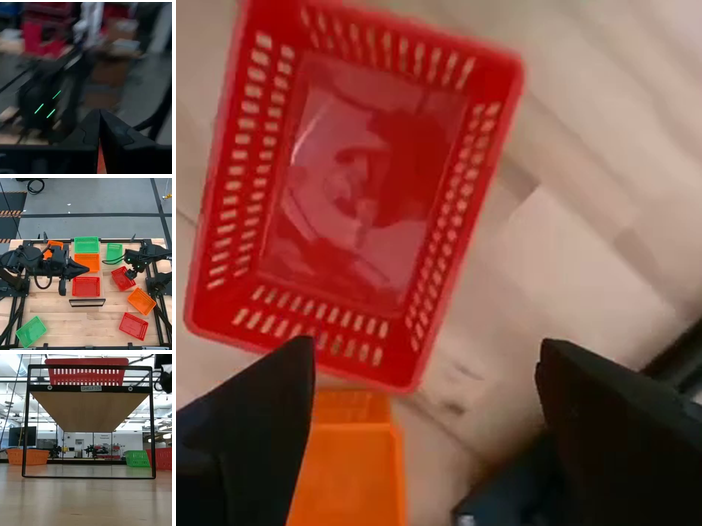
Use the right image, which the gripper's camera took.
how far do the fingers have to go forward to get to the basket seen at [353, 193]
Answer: The forward distance from the fingertips along the approach axis to the basket seen at [353, 193] is 6.2 in.
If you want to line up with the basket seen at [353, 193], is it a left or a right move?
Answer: The lateral correction needed for the basket seen at [353, 193] is to the left.
